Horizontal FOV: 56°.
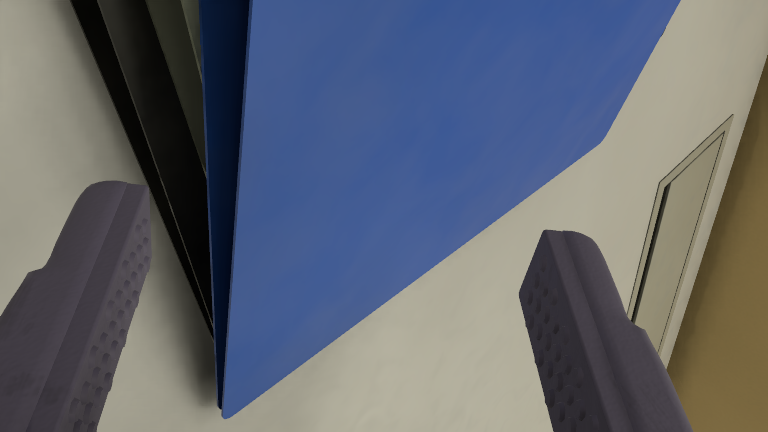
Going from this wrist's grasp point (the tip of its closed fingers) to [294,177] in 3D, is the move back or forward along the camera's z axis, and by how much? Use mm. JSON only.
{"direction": "forward", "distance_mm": 85}

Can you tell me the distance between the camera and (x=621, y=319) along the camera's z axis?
0.113m

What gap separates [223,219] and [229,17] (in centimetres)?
6.8

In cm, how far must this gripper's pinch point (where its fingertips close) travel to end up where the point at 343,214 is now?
12.6

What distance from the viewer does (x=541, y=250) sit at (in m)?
0.129

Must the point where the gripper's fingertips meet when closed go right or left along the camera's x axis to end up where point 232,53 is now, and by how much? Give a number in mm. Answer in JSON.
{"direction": "left", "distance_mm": 32}

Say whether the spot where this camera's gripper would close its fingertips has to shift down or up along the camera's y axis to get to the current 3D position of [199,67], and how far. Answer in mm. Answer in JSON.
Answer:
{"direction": "up", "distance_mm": 42}

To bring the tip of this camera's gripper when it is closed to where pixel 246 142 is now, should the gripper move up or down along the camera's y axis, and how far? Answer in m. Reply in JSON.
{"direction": "up", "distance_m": 0.024}

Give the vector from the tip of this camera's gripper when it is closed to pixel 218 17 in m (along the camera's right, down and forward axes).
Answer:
(-0.034, -0.053, 0.046)

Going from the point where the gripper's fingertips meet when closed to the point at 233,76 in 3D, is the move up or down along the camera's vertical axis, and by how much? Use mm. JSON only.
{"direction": "up", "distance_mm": 42}

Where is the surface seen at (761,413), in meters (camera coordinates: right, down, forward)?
(0.495, 0.259, 0.948)

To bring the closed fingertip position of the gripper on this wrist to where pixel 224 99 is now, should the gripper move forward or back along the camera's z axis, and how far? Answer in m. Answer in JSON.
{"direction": "forward", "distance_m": 0.064}

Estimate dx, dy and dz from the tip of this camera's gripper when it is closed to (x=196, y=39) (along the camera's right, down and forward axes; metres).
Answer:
(-0.039, -0.048, 0.047)

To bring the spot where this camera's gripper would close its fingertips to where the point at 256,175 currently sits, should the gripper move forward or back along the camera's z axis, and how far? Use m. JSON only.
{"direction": "forward", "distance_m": 0.069}

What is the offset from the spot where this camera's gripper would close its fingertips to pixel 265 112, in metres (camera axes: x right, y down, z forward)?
(-0.024, -0.031, 0.054)

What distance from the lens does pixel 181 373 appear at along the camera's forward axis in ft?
0.929

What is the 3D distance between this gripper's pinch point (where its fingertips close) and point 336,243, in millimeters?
138

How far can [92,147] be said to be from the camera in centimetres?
21.2
